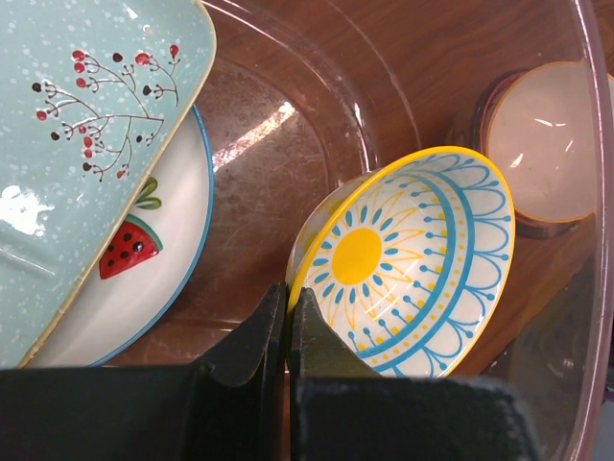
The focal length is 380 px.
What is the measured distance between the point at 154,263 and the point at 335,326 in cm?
10.3

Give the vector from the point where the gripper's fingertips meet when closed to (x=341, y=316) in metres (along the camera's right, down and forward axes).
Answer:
(0.022, 0.018, 0.044)

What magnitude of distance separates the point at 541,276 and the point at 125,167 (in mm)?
377

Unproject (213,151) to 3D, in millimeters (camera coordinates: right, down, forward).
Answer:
(-70, -58, 261)

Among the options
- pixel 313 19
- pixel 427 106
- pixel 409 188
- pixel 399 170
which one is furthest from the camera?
pixel 427 106

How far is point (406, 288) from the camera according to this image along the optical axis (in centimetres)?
20.3

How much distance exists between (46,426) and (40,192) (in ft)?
0.596

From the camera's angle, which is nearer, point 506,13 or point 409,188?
point 409,188

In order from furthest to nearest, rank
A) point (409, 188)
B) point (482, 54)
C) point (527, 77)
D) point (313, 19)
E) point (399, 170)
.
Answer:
1. point (482, 54)
2. point (313, 19)
3. point (527, 77)
4. point (409, 188)
5. point (399, 170)

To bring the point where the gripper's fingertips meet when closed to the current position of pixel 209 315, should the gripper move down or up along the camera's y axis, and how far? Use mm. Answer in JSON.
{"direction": "down", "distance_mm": 32}

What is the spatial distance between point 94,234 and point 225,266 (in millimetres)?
100

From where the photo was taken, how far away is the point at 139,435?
0.098 feet

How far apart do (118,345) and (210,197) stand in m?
0.090

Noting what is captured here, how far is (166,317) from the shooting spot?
0.809 ft

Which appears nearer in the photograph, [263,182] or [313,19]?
[263,182]

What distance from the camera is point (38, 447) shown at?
0.029 meters

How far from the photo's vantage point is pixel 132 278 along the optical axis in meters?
0.201

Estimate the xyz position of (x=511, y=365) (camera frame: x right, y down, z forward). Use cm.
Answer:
(18.6, 12.3, 34.6)

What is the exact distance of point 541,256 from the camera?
0.369 meters

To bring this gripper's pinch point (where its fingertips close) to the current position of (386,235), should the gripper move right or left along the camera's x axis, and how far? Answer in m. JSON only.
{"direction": "right", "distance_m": 0.046}

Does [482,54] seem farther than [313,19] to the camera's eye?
Yes

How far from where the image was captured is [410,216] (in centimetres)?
19.0

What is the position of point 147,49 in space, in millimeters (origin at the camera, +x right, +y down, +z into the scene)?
(-81, -90, 180)

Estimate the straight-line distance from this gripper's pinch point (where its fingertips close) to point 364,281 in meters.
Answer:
0.061

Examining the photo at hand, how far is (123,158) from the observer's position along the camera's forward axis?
0.179 m

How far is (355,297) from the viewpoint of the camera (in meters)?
0.197

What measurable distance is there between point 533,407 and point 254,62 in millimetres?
388
